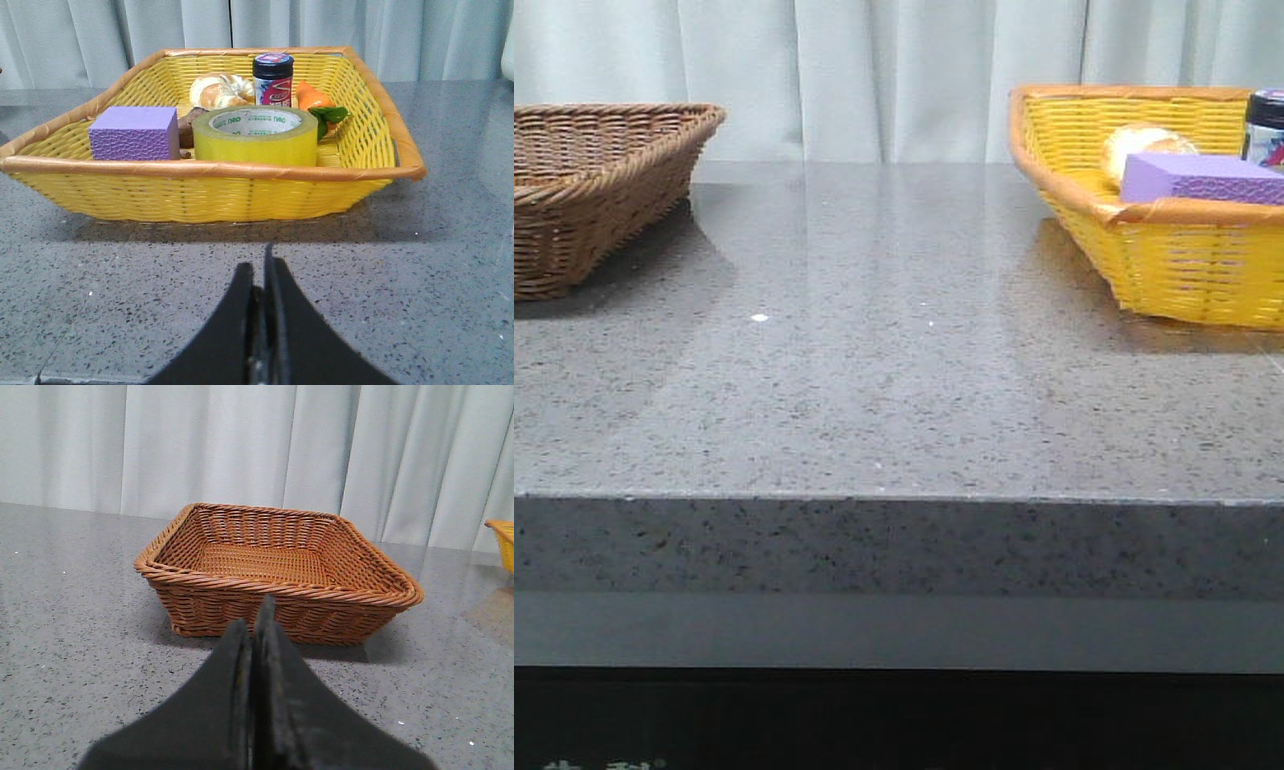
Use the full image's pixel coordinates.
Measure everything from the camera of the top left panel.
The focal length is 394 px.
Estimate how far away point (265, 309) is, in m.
0.095
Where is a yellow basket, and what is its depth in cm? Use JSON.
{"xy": [201, 188], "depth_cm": 26.5}
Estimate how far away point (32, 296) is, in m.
0.241
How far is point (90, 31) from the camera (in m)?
0.720
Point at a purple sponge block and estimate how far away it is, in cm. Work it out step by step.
Pixel: (134, 133)
Opposite edges: (88, 133), (178, 133)
Size in the image = 178 - 88 = 90 px
Real size ~ 7.2 cm
Distance = focal length * real size / size in the image = 394 * 7.2 / 90 = 31.5 cm
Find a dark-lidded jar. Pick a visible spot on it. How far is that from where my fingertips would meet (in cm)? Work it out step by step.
Where the fingertips would meet: pixel (264, 291), depth ~ 11.7 cm
Dark-lidded jar: pixel (272, 80), depth ~ 45.3 cm
Ahead = object depth - fingertip depth = 45.3 - 11.7 = 33.6 cm
Right of the fingertips ~ 1.8 cm
Down from the fingertips ~ -14.9 cm
Total distance = sqrt(ahead**2 + right**2 + down**2) = sqrt(33.6**2 + 1.8**2 + (-14.9)**2) = 36.8 cm
